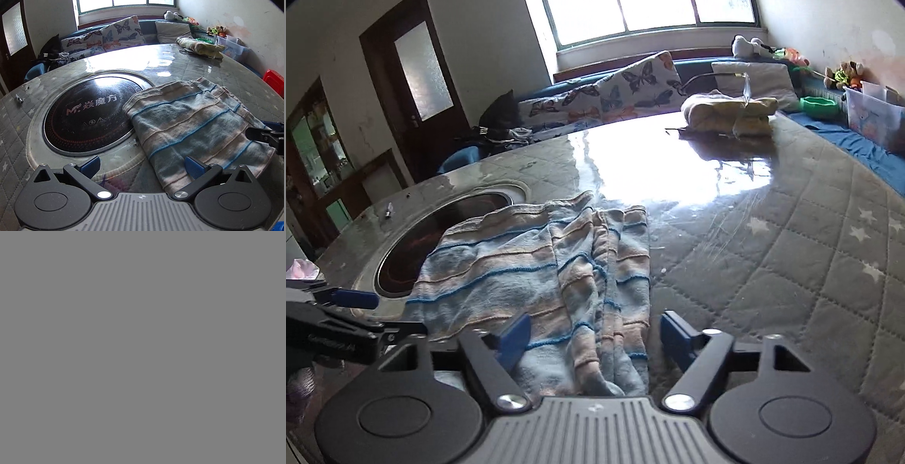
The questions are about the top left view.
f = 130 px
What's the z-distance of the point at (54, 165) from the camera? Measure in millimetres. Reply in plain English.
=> From the viewpoint of this photo, the point at (54, 165) is 169 millimetres away.
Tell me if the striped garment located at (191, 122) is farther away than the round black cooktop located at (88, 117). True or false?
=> False
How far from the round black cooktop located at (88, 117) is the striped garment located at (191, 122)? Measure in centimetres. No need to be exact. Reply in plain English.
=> The vector from the striped garment located at (191, 122) to the round black cooktop located at (88, 117) has a length of 18 centimetres.
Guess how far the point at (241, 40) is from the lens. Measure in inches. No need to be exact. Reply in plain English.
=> Looking through the camera, the point at (241, 40) is about 46 inches away.
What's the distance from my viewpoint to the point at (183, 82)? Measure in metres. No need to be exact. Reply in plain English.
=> The camera is separated from the point at (183, 82) by 0.23 metres.
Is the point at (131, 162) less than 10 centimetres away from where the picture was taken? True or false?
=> False
